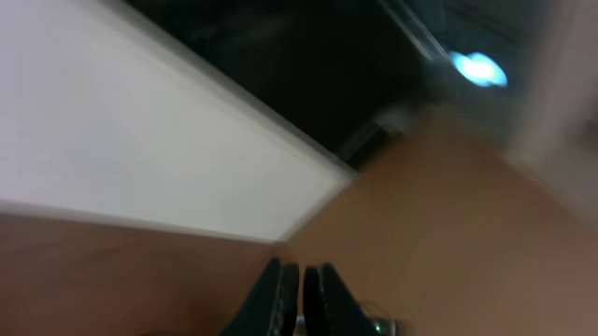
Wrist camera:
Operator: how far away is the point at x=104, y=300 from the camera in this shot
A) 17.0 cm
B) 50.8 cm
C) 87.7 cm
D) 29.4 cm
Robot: B
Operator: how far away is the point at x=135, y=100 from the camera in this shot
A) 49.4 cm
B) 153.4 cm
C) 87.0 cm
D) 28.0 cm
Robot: A
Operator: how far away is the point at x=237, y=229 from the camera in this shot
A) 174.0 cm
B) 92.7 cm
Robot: B
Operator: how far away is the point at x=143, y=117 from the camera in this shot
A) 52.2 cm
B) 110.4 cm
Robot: A
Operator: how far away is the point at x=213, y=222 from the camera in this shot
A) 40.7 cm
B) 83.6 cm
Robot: B
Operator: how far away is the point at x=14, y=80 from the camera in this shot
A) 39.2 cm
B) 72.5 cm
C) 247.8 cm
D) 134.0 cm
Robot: A
